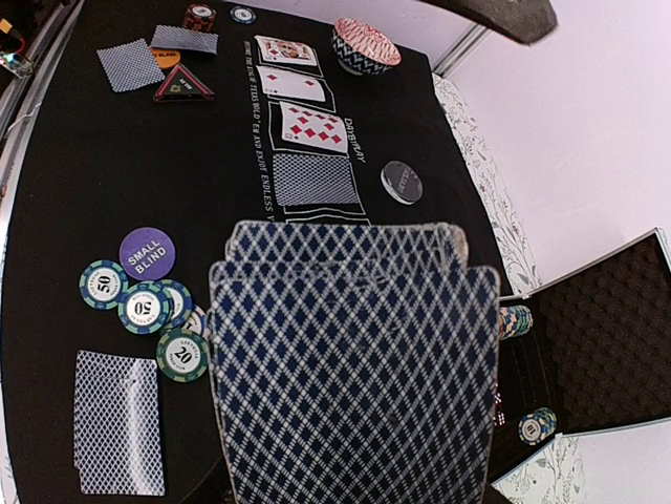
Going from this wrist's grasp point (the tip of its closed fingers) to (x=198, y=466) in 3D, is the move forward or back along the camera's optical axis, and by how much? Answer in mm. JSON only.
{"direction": "forward", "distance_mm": 116}

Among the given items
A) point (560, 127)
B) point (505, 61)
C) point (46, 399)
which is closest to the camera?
point (46, 399)

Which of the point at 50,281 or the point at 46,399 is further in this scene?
the point at 50,281

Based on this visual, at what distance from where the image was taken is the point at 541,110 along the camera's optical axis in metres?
0.527

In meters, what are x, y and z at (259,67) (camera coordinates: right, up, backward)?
(-0.099, 0.230, -0.404)

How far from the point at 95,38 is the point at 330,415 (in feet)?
1.541

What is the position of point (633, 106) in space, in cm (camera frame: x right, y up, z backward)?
(44.8, 21.7, -37.9)

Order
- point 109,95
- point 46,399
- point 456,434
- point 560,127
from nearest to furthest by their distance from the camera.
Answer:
point 456,434, point 46,399, point 109,95, point 560,127

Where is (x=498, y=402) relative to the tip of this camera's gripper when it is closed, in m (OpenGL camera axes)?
(0.180, -0.119, -0.256)

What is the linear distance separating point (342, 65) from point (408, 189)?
0.227 metres

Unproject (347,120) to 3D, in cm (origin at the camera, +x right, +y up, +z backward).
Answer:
(1.3, 16.9, -44.4)

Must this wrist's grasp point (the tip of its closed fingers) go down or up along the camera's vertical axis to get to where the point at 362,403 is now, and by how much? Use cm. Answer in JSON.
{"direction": "up", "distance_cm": 2.5}

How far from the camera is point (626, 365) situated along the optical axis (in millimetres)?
300

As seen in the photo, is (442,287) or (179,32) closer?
(442,287)

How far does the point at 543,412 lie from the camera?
0.359 metres

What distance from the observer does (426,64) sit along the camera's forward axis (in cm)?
61.1

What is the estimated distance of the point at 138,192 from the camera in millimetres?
272

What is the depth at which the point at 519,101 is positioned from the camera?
56.5cm

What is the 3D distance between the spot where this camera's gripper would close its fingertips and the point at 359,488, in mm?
37

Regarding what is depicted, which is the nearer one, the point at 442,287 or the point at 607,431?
the point at 442,287

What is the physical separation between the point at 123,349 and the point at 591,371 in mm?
486

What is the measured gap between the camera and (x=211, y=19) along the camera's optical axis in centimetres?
37.8

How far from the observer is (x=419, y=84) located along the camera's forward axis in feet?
1.946

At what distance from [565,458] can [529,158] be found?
0.502 meters

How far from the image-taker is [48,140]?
241mm

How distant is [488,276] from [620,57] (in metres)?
0.614

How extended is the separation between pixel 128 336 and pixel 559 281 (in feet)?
1.513
